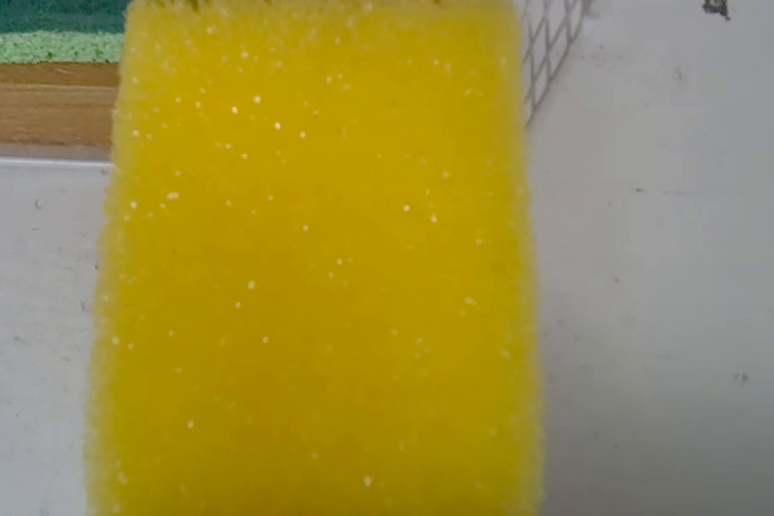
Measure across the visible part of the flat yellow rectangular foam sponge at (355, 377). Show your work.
Real span ≈ 6.5 cm
Edges: (92, 377), (538, 377)
Apparent span = 538 - 92 = 446 px
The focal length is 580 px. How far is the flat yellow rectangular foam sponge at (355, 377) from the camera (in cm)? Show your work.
Distance = focal length × real span / apparent span = 580 × 6.5 / 446 = 8.5 cm
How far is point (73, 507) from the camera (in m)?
0.17
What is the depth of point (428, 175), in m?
0.09
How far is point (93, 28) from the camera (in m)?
0.19
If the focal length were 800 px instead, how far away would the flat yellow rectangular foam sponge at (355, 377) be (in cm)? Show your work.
Distance = focal length × real span / apparent span = 800 × 6.5 / 446 = 11.7 cm
